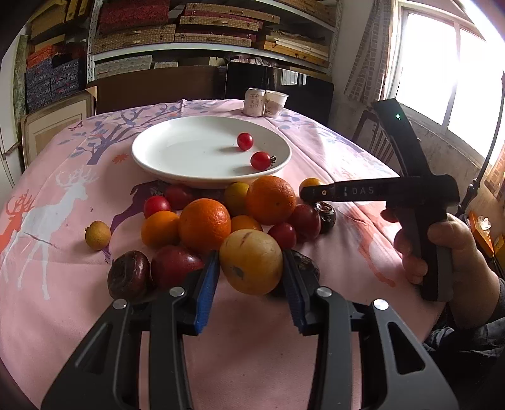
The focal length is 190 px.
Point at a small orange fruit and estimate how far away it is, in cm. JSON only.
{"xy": [204, 224], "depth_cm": 13.6}
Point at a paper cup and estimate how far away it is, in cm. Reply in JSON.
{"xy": [274, 100], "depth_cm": 53.8}
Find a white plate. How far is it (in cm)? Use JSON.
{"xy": [193, 151], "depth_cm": 31.1}
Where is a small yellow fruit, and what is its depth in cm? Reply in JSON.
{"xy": [97, 237], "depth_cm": 14.0}
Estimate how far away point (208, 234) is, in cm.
13.6
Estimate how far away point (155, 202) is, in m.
0.179
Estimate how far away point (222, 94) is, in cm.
117.1
